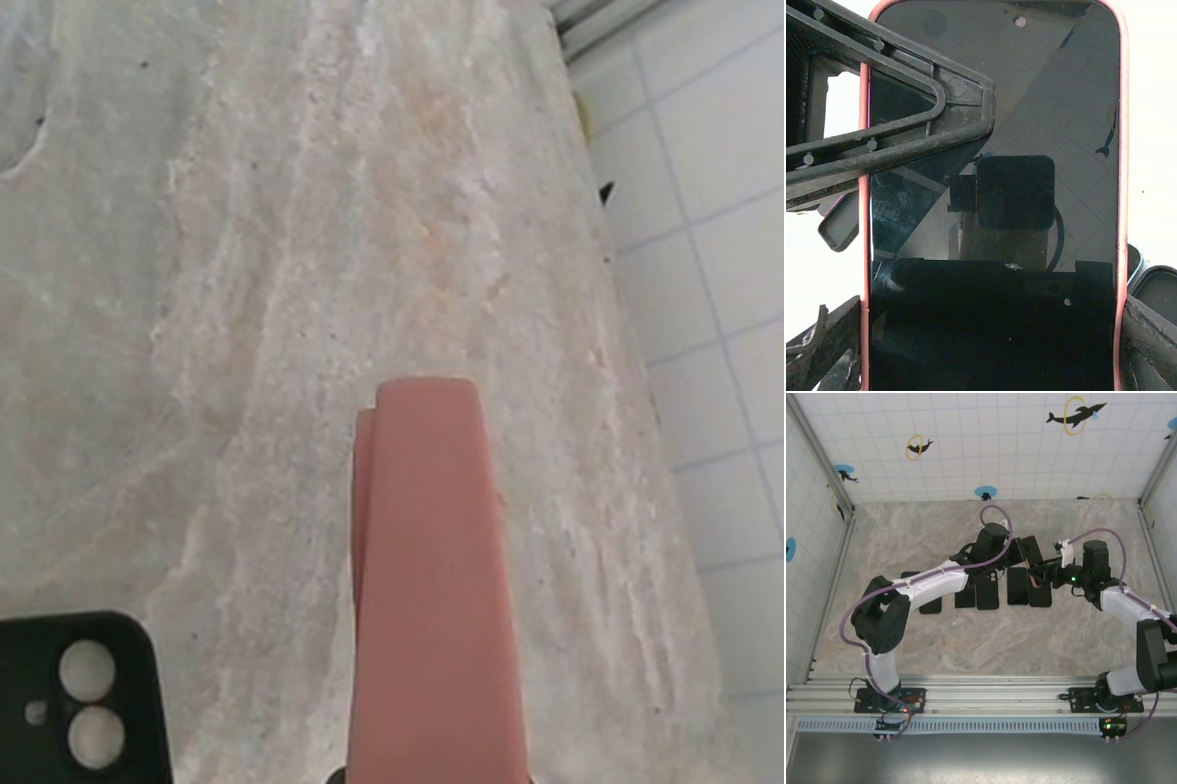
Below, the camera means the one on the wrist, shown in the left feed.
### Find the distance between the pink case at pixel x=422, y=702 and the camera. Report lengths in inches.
About 3 inches from the camera.

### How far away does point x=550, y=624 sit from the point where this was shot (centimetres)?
Close to 42 centimetres.

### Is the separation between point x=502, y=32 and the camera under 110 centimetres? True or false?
true

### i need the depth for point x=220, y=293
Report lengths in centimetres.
I'd estimate 35 centimetres.

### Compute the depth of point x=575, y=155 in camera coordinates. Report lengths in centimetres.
The camera is 59 centimetres from point x=575, y=155.

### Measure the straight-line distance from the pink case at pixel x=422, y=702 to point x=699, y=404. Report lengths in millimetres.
The distance is about 578 millimetres.

